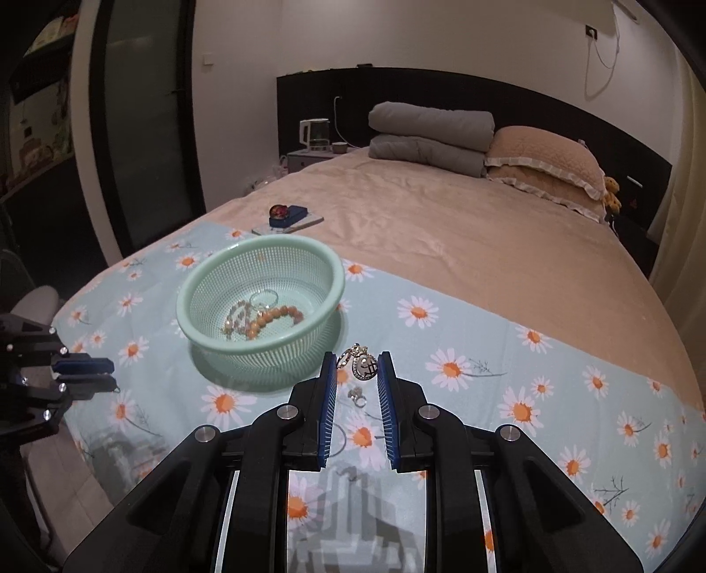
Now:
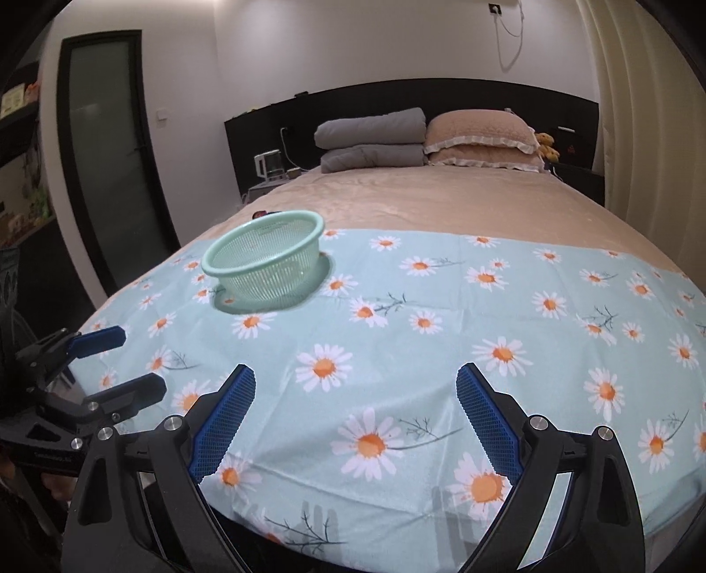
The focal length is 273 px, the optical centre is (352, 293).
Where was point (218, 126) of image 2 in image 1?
[268, 81]
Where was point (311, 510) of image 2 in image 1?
out of view
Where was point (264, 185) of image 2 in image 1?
[305, 153]
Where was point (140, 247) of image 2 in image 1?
[159, 194]
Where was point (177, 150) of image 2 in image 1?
[219, 99]
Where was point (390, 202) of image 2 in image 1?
[437, 232]
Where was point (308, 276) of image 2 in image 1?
[308, 346]
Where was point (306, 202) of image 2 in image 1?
[339, 196]
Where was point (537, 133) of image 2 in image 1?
[606, 177]
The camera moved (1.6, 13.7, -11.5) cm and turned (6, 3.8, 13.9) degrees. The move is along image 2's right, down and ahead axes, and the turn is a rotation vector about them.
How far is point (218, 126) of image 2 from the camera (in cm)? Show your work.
Match in image 1: (268, 81)
Lens distortion: too large to triangulate
Depth ≈ 183.5 cm
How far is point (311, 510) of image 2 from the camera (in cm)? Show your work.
Match in image 1: out of view, so can't triangulate
Depth ≈ 16.4 cm
